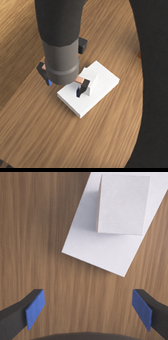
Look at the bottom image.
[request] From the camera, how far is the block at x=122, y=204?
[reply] 12.8 centimetres
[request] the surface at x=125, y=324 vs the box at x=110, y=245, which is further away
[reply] the surface at x=125, y=324
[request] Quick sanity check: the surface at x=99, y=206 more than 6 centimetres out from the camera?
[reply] yes
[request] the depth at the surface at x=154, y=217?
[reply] 20.6 centimetres
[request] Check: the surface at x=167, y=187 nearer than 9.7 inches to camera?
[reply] yes
